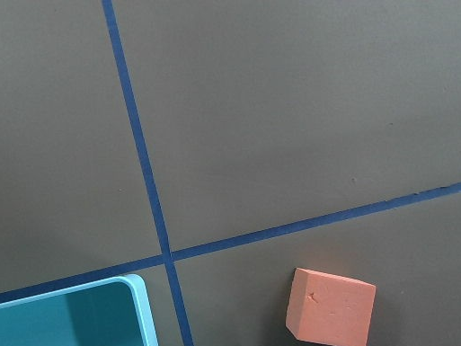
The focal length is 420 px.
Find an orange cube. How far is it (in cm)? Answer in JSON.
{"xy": [330, 309], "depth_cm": 37.2}
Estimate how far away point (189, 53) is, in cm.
43.2
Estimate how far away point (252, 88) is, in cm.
43.3
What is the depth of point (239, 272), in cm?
42.9
